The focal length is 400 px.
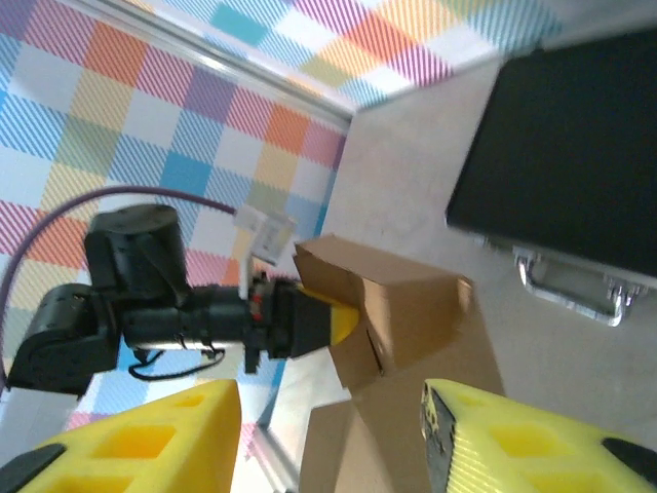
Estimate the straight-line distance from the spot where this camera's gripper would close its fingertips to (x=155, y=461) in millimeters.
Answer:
42

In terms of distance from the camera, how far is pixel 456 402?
0.252ft

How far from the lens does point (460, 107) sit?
1.946ft

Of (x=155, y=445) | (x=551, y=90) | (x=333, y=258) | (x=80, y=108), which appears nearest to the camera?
(x=155, y=445)

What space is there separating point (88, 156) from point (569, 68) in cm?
73.9

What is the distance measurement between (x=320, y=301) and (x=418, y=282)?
180 millimetres

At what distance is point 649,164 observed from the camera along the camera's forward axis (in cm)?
29.7

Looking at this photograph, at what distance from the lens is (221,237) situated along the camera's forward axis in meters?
0.84

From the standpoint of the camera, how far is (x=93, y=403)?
29.80 inches

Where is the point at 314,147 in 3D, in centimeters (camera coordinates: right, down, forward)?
(-2.1, -22.9, 92.1)

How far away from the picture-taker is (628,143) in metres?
0.31

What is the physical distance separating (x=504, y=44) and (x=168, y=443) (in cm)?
62.2

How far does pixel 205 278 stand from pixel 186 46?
45.1 cm

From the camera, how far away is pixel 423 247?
0.59 m

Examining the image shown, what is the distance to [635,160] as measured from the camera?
306 mm

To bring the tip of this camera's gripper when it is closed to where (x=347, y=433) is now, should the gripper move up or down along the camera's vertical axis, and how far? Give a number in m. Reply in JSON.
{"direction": "down", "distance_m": 0.132}

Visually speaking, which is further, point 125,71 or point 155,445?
point 125,71

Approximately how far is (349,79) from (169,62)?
345 millimetres

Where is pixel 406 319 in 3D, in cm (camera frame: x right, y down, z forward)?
(3.4, 3.0, 16.6)

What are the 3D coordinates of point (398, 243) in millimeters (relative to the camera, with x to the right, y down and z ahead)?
(118, -6, 636)

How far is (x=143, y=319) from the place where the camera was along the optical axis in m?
0.33

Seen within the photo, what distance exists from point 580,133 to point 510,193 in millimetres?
78

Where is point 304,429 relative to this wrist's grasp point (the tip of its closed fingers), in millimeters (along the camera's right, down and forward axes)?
(-37, 298, 644)

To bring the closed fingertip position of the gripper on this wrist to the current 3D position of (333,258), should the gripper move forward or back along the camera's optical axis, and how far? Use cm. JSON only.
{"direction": "forward", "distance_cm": 15.8}

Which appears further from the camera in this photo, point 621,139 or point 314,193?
point 314,193

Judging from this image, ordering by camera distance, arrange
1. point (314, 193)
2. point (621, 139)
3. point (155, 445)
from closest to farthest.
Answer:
point (155, 445)
point (621, 139)
point (314, 193)

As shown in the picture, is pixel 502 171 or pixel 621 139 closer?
pixel 621 139
